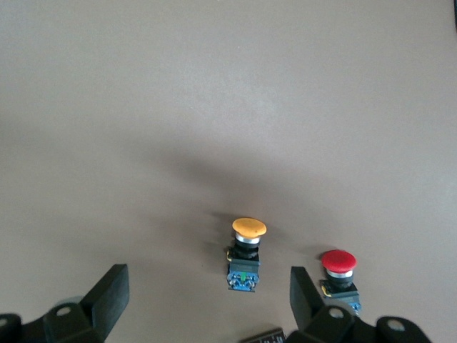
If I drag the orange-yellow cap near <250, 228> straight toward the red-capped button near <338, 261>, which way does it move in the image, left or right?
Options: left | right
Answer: right
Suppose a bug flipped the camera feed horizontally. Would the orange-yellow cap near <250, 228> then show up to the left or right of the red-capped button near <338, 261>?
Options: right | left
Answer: right
